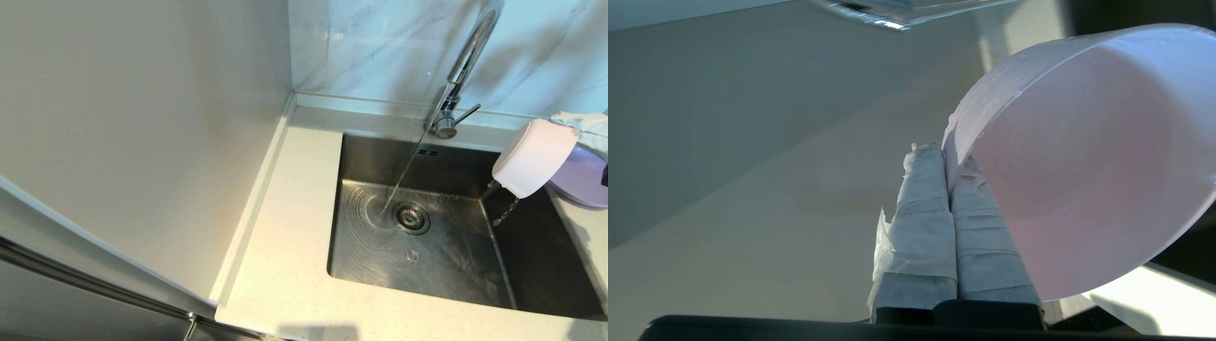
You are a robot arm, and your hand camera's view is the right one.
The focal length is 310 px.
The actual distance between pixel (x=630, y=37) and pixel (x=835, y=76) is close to 29.5 cm.
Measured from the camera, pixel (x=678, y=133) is 45.2 cm away.
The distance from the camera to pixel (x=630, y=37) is 44.5 cm.
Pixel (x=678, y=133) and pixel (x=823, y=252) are 27.9 cm apart.
